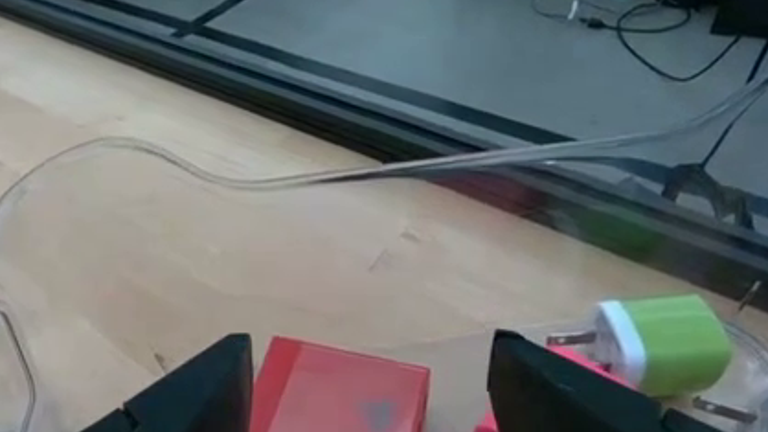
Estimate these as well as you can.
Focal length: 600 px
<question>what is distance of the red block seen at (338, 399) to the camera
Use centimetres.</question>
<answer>The red block seen at (338, 399) sits about 19.0 centimetres away.</answer>
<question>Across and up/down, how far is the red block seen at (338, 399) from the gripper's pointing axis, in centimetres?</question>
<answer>To center the red block seen at (338, 399) on the tool axis, the gripper moves 0.2 centimetres left and 5.4 centimetres down.</answer>
